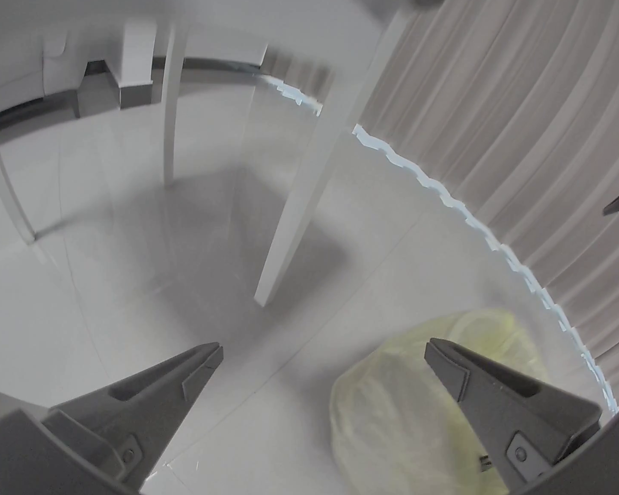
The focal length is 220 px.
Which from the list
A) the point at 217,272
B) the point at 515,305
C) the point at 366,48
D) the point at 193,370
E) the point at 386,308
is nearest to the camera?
the point at 193,370

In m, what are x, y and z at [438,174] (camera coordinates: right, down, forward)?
(0.749, -0.420, 1.123)

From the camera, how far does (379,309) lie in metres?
0.471

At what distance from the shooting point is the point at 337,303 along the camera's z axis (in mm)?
444

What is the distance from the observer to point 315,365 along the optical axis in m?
0.349

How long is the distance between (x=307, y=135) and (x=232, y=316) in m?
0.897

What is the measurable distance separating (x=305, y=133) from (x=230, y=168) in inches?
20.94

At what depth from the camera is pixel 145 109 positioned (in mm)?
670

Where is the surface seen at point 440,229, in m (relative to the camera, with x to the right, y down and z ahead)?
(0.549, -0.072, 0.841)

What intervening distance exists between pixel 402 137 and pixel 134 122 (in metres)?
1.334

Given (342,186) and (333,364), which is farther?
(342,186)

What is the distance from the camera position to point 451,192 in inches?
43.35

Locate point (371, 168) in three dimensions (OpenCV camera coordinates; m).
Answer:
(0.293, -0.370, 0.982)

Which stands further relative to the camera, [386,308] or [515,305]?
[515,305]

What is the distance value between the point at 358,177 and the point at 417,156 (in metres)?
0.613

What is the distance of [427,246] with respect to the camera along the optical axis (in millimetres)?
715

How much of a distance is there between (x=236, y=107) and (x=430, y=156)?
1091 mm

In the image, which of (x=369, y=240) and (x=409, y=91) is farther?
(x=409, y=91)

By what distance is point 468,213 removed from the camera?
107.9 cm

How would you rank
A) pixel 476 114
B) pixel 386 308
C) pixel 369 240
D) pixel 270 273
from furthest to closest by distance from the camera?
pixel 476 114
pixel 369 240
pixel 386 308
pixel 270 273

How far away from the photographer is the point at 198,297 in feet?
1.161

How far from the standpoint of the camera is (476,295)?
2.119 feet

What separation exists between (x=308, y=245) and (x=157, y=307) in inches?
13.10
